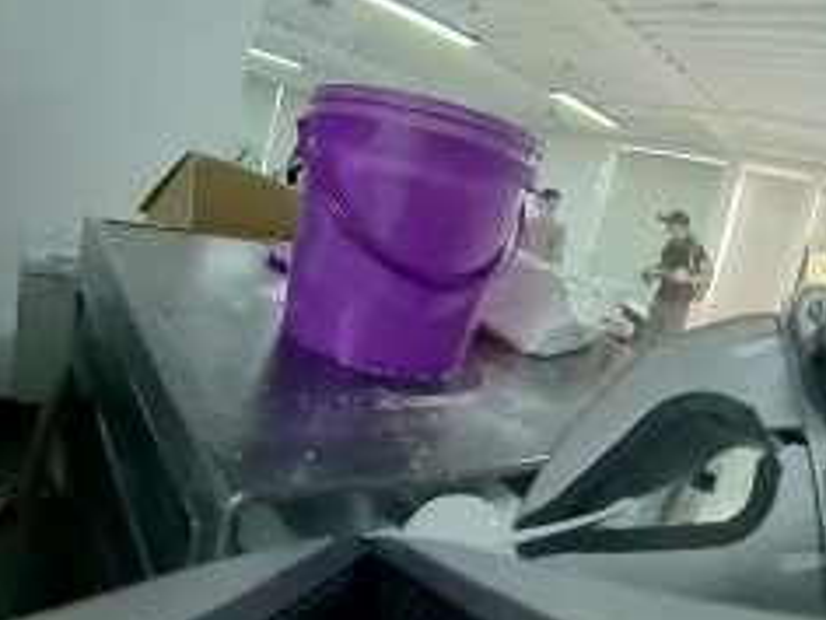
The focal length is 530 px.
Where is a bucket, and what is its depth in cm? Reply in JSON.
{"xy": [411, 194], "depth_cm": 29.2}
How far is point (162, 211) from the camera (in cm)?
103.8
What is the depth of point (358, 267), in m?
0.310
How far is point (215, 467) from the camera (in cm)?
18.3
